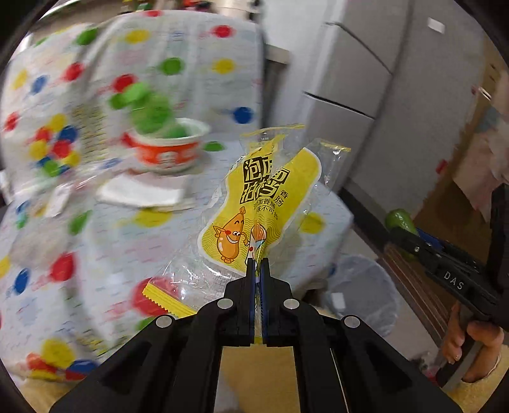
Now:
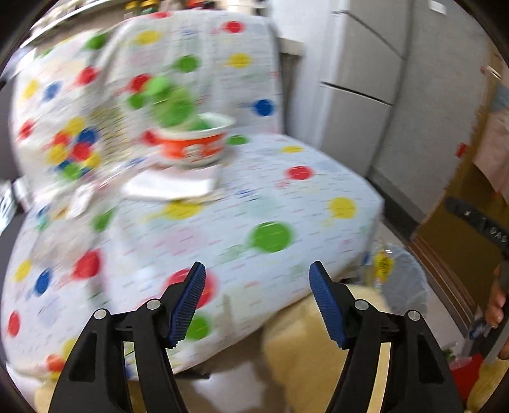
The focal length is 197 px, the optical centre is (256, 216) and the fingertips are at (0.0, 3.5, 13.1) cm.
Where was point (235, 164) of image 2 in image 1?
[208, 172]
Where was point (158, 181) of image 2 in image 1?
[131, 187]
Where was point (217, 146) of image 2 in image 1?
[191, 153]
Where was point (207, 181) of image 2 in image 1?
[177, 191]
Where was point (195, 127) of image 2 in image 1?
[170, 135]
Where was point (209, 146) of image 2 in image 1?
[183, 154]
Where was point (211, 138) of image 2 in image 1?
[185, 146]
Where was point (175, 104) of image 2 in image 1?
[154, 109]
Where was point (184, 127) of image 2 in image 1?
[159, 134]
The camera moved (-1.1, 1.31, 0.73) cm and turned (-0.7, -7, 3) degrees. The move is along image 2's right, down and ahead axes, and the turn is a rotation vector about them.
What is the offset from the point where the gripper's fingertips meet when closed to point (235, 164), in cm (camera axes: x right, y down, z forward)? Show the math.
In image 1: (208, 172)
Lens distortion: small
Without the rotation = (208, 172) rotated by (0.7, 7, -3) degrees = (231, 172)
Disparity in y = 172 − 164 = 8 px, too small to triangulate
Estimated depth ≈ 34.3 cm
Right of the camera ≈ -3.7 cm
Down from the camera ≈ -9.3 cm
From the fingertips = (right, down, depth) − fingertips = (-3.7, -9.3, 34.3) − (0.0, 3.5, 13.1) = (-3.7, -12.8, 21.2) cm
Would closing now pinch that exact spot? no
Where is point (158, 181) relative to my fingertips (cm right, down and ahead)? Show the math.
In image 1: (131, 187)
Lens distortion: large, but it has little effect on this depth
Without the rotation = (131, 187) rotated by (0.7, 7, -3) degrees = (161, 192)
Disparity in y = 192 − 181 = 11 px
Pixels from centre = 192 − 216 = -24 px
Depth = (focal length × move down − pixels from centre × move ahead) ÷ disparity = (197 × 1.31 − (-24) × 0.73) ÷ 11 = (258.07 − (-17.52)) ÷ 11 = 275.59 ÷ 11 = 25.1 cm
Right of the camera ≈ -13.9 cm
Down from the camera ≈ -5.0 cm
From the fingertips = (right, down, depth) − fingertips = (-13.9, -5.0, 25.1) − (0.0, 3.5, 13.1) = (-13.9, -8.5, 12.0) cm
Would closing now pinch that exact spot? no
